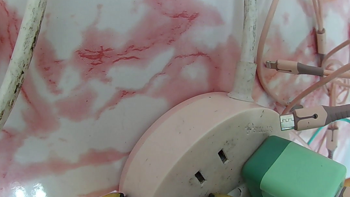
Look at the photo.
Compute the x-y correction (tool frame, no approach) needed to point the gripper at the round socket at pixel <191, 154>. Reply in plain English.
=> Move 1cm to the right and 3cm up.
